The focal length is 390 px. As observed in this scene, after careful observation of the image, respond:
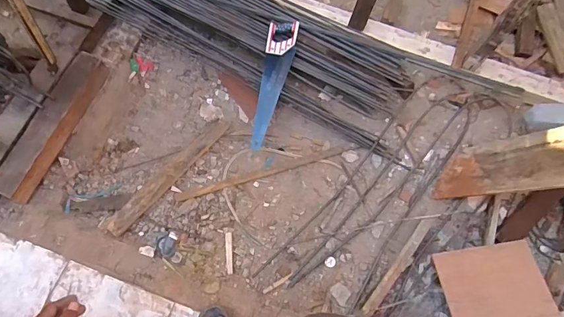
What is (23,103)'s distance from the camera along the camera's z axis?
1493 mm

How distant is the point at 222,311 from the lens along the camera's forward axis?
128.0cm

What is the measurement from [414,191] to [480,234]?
282 millimetres

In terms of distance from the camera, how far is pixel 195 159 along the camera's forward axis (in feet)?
5.235

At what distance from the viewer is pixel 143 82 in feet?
5.512

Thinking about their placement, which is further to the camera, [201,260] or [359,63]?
[359,63]

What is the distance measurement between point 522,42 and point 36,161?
6.974ft

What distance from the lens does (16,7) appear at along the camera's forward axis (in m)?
1.186

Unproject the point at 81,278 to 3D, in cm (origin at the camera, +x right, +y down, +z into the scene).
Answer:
(-70.4, 42.2, 133.3)

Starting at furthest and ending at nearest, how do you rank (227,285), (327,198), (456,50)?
1. (456,50)
2. (327,198)
3. (227,285)

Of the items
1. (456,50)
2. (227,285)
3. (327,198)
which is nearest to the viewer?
(227,285)

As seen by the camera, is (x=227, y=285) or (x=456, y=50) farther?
(x=456, y=50)

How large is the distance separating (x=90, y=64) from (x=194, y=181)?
25.24 inches

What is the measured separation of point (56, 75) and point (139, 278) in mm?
842

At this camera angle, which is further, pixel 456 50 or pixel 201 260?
pixel 456 50

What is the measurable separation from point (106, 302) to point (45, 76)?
2.932 feet

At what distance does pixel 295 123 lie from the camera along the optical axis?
1.669 m

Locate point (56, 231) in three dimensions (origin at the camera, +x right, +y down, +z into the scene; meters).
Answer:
(-0.837, 0.272, 1.417)

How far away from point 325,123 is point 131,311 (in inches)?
41.06

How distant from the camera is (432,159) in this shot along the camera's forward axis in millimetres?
1650

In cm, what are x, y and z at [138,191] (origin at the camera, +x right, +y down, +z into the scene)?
(-55.1, 12.8, 148.0)

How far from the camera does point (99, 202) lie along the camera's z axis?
4.912 feet

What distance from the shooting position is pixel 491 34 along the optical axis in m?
1.589
